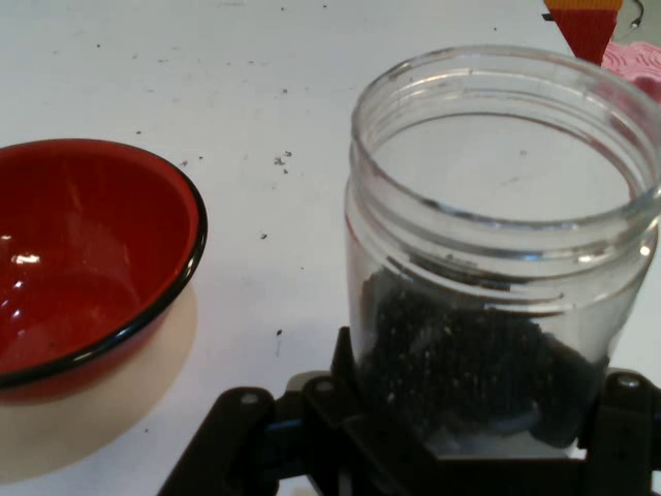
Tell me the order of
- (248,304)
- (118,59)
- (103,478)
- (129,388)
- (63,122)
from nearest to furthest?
(103,478) → (129,388) → (248,304) → (63,122) → (118,59)

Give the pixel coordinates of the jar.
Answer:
(496, 258)

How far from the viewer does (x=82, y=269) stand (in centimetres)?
33.9

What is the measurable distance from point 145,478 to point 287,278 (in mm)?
125

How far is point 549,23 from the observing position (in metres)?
0.574

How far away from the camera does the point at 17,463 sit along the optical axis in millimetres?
264

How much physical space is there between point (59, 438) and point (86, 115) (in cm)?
26.8

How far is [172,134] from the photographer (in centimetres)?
44.3

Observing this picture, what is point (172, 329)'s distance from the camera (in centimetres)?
31.6

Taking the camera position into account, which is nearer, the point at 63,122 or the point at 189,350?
the point at 189,350

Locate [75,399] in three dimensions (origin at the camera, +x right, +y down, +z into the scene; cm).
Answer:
(-11.6, 6.9, 28.6)

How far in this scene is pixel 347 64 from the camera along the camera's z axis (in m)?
0.519

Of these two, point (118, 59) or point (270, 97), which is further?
point (118, 59)

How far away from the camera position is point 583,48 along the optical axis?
869 millimetres

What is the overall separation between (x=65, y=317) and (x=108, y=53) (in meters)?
0.296

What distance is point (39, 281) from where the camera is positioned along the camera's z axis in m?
0.333

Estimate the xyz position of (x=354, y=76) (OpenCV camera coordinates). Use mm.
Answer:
(19, -138, 504)

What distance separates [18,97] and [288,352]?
32.5 cm
